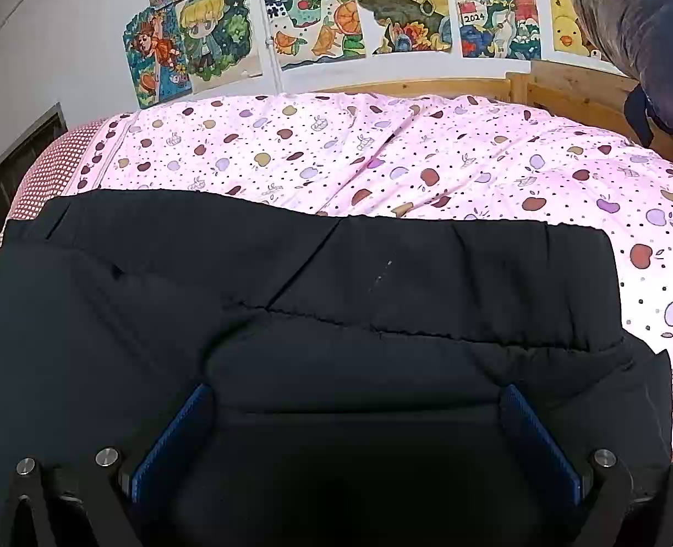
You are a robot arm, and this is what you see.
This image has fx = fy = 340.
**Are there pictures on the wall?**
Yes, several colorful ones.

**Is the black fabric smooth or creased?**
The black fabric is creased, with several visible folds.

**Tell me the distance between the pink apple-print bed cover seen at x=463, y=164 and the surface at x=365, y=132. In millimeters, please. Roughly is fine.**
124 millimeters

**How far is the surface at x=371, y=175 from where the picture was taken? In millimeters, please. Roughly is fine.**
298 millimeters

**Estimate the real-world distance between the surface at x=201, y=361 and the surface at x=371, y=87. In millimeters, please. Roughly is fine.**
924 millimeters

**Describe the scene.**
A large piece of black fabric fills the foreground, with the gripper's dark fingers with blue strips at the bottom. Behind it is a bed with a pink cover printed with apples and dots, and a wooden frame along the back. Colorful drawings hang on the white wall above.

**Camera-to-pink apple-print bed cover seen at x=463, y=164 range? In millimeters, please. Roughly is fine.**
282 millimeters

